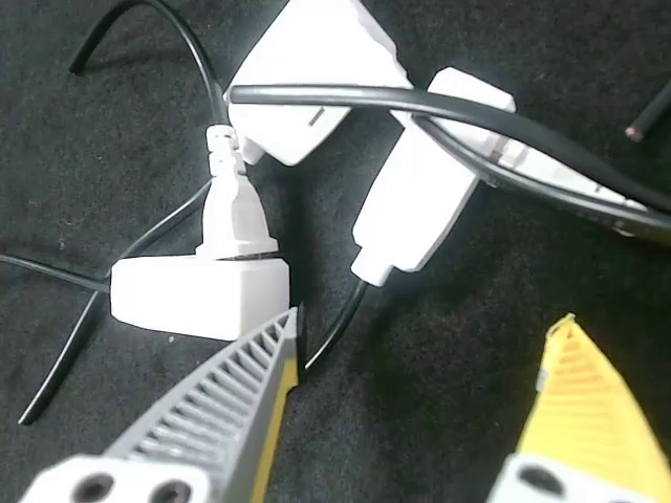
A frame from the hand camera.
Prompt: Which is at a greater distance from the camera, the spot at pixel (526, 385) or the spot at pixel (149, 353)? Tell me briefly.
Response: The spot at pixel (149, 353), I'd say.

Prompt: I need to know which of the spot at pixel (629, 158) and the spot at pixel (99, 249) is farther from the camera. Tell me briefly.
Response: It's the spot at pixel (99, 249).

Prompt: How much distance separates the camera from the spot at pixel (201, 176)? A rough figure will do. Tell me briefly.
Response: The camera is 7 in from the spot at pixel (201, 176).

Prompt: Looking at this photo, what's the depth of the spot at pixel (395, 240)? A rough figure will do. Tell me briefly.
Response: Around 5 in.

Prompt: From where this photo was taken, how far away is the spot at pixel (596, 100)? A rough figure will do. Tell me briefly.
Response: Roughly 5 in.

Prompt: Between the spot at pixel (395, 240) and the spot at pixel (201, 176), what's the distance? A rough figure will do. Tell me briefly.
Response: Just about 3 in.

